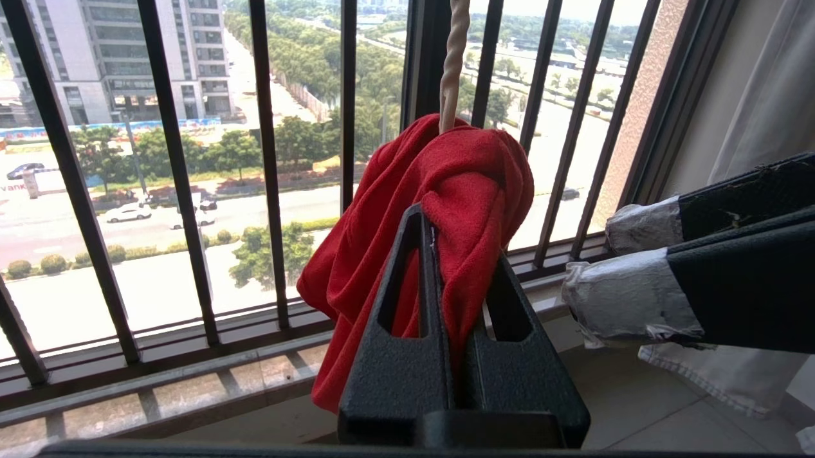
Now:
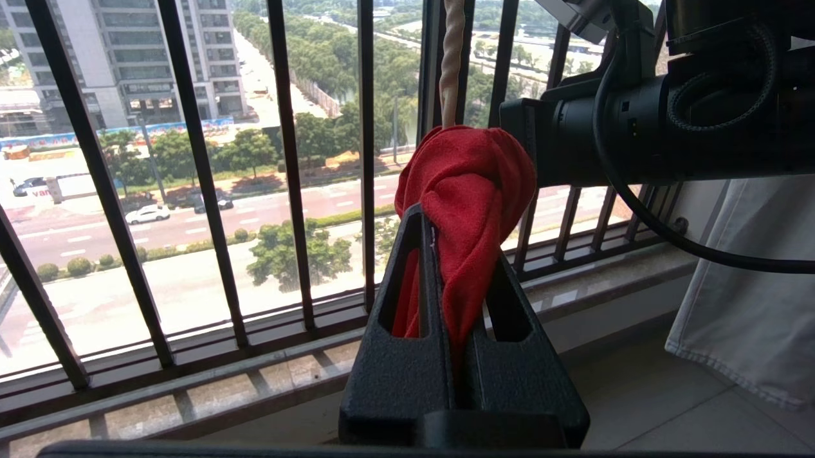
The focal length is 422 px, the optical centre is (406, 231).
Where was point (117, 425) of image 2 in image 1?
[76, 424]
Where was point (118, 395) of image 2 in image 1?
[79, 393]
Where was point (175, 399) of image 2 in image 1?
[139, 397]
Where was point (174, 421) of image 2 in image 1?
[137, 420]
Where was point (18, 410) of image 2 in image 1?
out of view
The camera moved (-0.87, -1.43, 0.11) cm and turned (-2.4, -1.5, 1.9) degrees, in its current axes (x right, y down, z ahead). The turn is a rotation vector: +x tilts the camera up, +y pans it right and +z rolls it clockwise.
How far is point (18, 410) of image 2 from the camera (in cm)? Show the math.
Match in image 1: out of view, so can't triangulate
Depth by eye ≈ 45.3 cm
